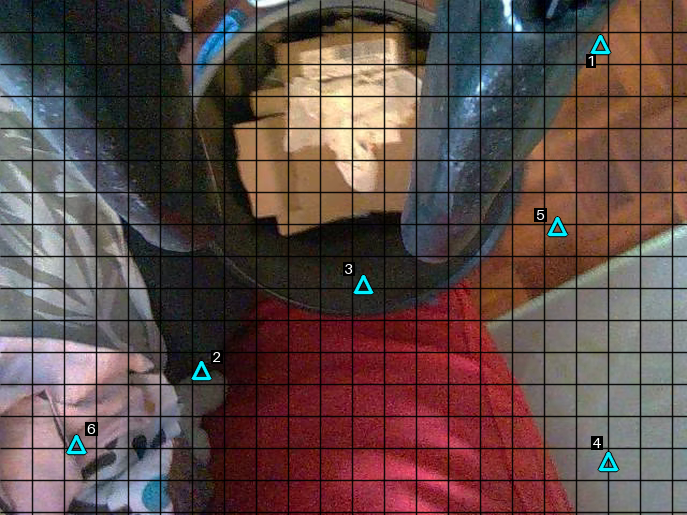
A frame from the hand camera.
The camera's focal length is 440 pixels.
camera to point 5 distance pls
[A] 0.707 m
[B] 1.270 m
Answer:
[A]
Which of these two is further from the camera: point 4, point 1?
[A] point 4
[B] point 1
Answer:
[B]
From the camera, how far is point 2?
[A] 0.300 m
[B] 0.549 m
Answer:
[B]
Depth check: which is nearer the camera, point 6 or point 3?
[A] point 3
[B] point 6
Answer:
[B]
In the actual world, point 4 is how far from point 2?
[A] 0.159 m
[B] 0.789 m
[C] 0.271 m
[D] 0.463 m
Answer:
[D]
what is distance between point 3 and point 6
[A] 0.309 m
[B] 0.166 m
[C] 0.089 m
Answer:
[A]
